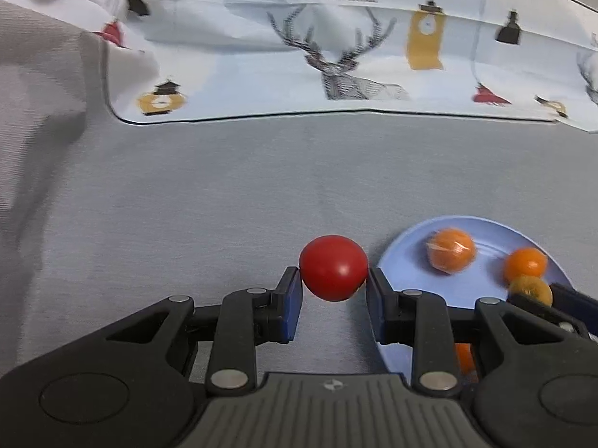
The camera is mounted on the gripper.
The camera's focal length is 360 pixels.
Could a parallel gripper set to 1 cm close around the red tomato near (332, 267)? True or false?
false
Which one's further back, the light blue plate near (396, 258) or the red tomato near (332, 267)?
The light blue plate, by depth.
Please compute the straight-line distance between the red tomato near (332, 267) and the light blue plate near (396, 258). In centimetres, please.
~14.3 cm
